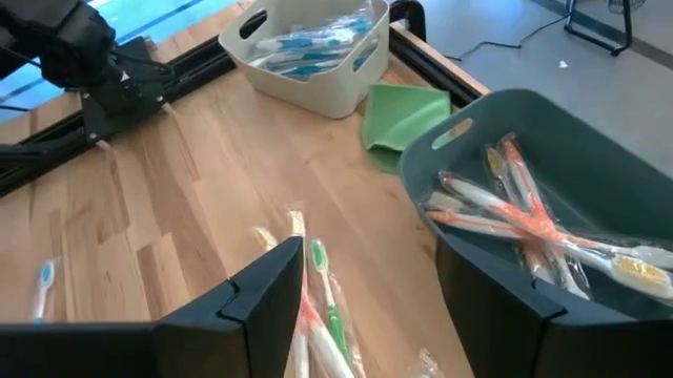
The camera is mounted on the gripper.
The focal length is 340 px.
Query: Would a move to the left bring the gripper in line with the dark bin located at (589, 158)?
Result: No
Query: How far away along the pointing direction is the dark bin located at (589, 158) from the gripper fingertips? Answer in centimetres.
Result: 16.6 centimetres
